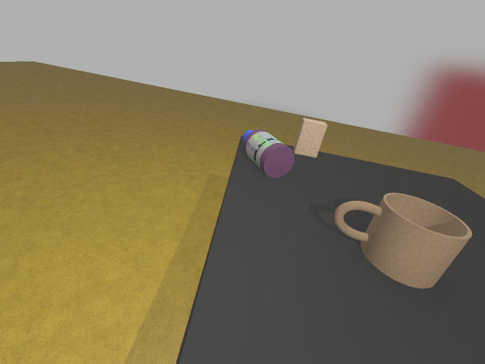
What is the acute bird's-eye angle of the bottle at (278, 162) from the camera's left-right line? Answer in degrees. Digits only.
67
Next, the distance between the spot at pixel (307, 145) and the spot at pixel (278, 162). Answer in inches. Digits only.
6.4
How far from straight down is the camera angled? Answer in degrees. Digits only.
63
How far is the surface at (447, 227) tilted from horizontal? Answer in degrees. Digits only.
90
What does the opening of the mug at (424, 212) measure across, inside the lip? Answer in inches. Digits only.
2.7
